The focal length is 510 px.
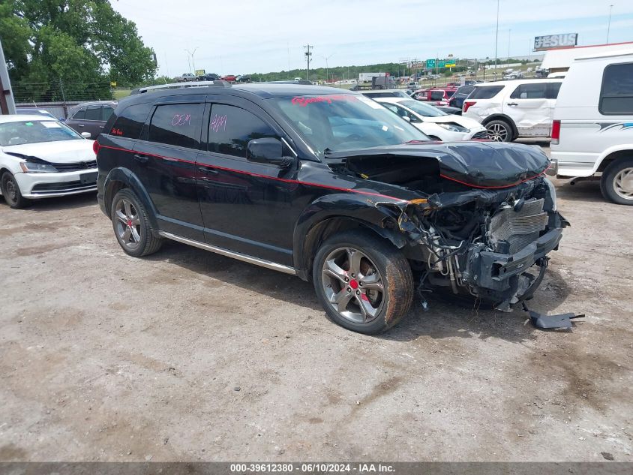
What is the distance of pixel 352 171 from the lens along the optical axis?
13.8 ft

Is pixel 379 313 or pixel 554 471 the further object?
pixel 379 313

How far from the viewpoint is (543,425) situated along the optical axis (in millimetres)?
3017

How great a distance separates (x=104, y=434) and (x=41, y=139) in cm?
860

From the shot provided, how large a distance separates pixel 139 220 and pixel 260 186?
7.08 ft

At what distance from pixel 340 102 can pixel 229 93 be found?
1.09m

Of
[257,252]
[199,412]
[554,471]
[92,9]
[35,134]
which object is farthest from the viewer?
[92,9]

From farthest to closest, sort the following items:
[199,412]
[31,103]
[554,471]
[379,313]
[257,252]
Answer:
[31,103], [257,252], [379,313], [199,412], [554,471]

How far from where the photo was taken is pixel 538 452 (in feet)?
9.19

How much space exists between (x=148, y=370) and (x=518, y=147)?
3.56 metres

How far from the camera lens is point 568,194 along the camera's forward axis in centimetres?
910

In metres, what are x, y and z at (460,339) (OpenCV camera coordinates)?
(1.14, 0.80, 4.06)

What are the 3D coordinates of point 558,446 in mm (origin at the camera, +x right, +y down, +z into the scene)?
(1335, 1150, 2841)

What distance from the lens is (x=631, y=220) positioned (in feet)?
23.6

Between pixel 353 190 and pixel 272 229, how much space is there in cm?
97

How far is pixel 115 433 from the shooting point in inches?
121

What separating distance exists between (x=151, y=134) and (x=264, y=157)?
2.03 meters

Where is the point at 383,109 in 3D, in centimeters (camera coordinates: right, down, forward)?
(73, -140, 563)

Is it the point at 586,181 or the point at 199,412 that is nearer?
the point at 199,412

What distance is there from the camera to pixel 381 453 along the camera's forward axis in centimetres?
283

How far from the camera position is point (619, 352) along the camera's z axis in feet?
12.5

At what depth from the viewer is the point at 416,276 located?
4407mm

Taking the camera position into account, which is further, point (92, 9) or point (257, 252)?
point (92, 9)
